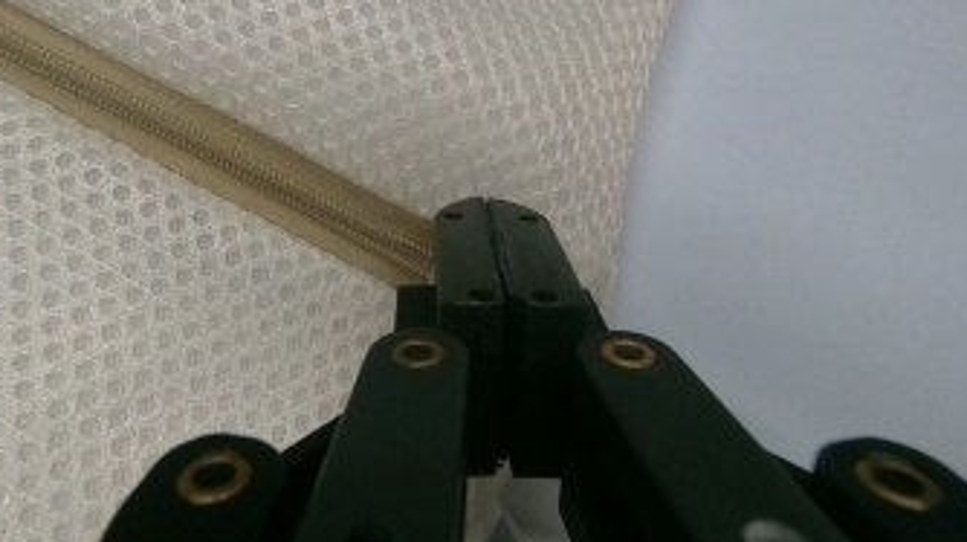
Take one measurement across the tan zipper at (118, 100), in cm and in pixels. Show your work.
Physical size ≈ 1.1 cm
Opposite edges: (104, 128), (135, 69)
Size in the image = √((135 − 104)² + (128 − 69)²) = 67 px
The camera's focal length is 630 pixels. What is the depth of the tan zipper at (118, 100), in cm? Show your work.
Distance from the camera = focal length × physical size / size in the image = 630 × 1.1 / 67 = 10.3 cm
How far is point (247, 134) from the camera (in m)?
0.10
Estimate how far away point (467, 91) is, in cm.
10.7
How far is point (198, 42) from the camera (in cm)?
10.0
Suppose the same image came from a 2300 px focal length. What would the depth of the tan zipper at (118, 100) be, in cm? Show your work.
Distance from the camera = focal length × physical size / size in the image = 2300 × 1.1 / 67 = 37.8 cm
